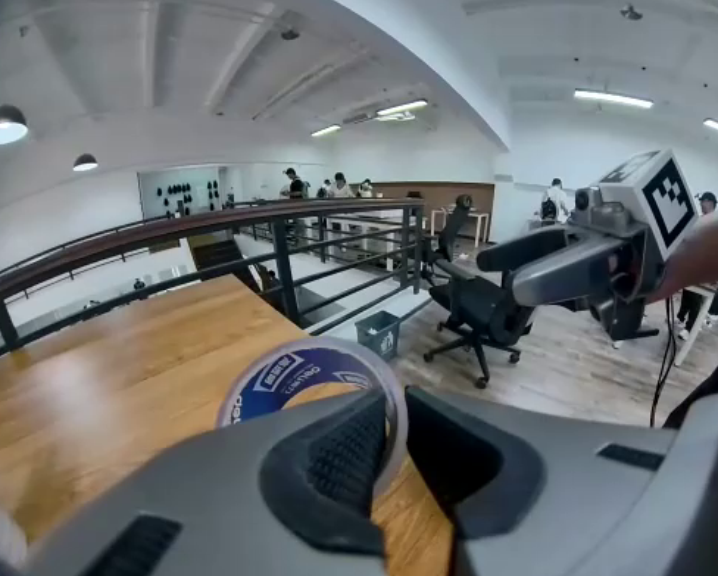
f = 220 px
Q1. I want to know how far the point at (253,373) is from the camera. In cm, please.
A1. 12.4 cm

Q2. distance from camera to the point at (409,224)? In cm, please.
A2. 187.5 cm

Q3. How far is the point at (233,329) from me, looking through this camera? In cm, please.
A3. 49.0 cm

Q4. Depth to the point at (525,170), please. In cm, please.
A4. 324.7 cm

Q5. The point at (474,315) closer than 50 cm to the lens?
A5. no

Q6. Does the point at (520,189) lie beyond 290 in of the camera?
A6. no

